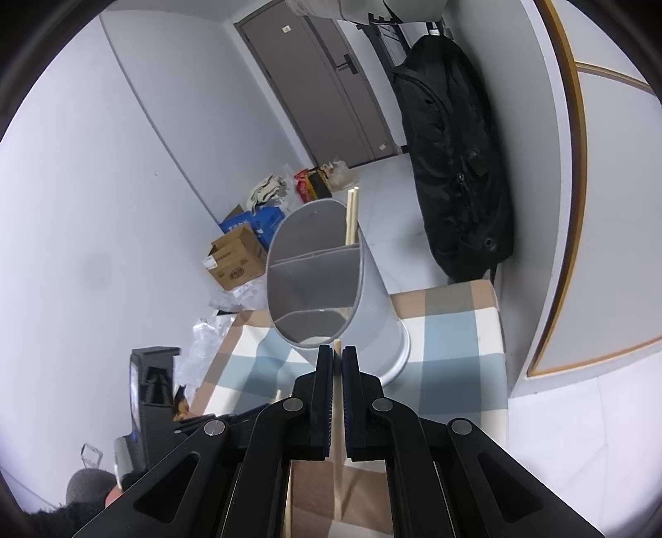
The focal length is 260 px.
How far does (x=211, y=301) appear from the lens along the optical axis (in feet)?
3.97

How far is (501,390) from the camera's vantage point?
0.642ft

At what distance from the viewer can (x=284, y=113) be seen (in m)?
2.00

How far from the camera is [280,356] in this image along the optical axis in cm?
35.8

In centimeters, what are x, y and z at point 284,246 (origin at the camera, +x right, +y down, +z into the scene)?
(-5.6, -4.3, 25.9)

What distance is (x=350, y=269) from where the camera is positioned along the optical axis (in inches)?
8.80

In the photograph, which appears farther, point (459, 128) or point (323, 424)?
point (459, 128)

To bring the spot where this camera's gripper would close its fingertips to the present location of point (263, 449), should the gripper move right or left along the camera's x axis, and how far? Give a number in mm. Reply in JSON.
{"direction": "left", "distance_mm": 21}

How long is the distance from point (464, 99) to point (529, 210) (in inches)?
7.01

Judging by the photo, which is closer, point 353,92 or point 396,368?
point 396,368

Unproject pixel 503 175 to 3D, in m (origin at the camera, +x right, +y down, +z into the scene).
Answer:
(0.263, -0.178, 0.315)

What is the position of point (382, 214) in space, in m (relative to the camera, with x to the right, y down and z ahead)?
(0.251, -0.417, 1.415)

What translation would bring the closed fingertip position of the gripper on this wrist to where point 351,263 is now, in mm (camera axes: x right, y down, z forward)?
(10, -57, 90)

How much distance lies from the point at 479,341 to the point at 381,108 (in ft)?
7.56

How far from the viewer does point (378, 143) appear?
2.11 metres

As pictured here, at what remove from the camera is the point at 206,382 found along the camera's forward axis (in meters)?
0.38

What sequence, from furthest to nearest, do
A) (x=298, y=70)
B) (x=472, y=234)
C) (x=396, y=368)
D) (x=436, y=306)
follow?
1. (x=298, y=70)
2. (x=472, y=234)
3. (x=436, y=306)
4. (x=396, y=368)

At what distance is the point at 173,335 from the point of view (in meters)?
0.98

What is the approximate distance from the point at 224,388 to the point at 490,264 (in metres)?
0.50

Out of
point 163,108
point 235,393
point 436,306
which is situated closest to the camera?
point 436,306

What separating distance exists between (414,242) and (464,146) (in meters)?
0.85

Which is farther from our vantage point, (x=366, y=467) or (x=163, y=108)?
(x=163, y=108)

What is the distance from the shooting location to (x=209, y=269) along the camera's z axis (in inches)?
45.23

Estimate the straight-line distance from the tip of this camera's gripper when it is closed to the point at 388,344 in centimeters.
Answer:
12.2

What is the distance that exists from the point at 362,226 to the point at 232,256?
0.72 metres

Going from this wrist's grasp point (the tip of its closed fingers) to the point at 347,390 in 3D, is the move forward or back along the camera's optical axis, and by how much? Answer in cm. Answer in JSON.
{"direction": "back", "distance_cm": 4.3}

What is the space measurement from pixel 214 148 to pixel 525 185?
167.3 centimetres
